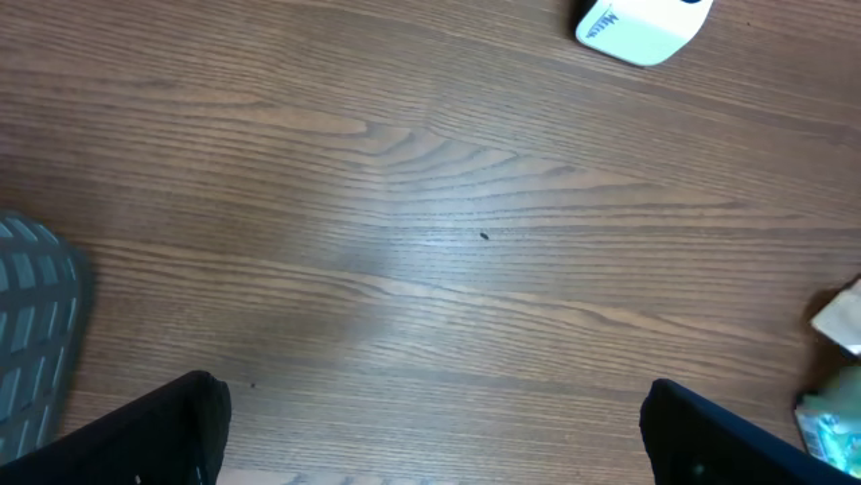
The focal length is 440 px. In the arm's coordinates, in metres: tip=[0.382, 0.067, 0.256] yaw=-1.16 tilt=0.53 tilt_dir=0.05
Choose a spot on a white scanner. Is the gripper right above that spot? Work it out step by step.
White scanner: at (638, 31)
Going straight down, the gripper lands at: (365, 296)
Offset right in the picture ≈ 0.216 m
Offset up in the picture ≈ 0.221 m
Picture right, in the arm's axes = (cos(yaw), sin(yaw)) = (cos(-1.16), sin(-1.16)) = (0.399, -0.917)
Picture up, in the arm's axes = (-sin(yaw), cos(yaw)) = (0.917, 0.399)
Move = offset right * picture right + offset up * picture up = 0.216 * (0.399, -0.917) + 0.221 * (0.917, 0.399) = (0.289, -0.110) m
Goal = tip + move = (0.382, 0.067) + (0.289, -0.110) = (0.671, -0.043) m
Distance to move = sqrt(0.289^2 + (-0.110)^2) = 0.309 m
Lined up (within 0.02 m)? 0.309 >= 0.02, so no
